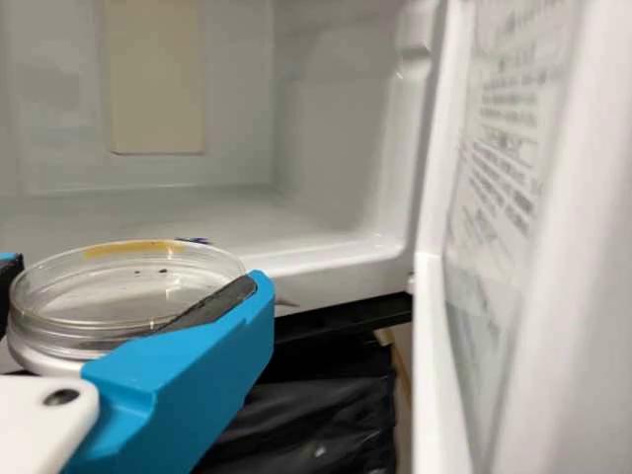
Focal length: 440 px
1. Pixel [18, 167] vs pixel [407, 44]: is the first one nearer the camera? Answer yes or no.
no
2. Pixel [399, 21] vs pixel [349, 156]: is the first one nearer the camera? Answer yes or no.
yes
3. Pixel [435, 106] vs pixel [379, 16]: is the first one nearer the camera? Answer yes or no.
yes
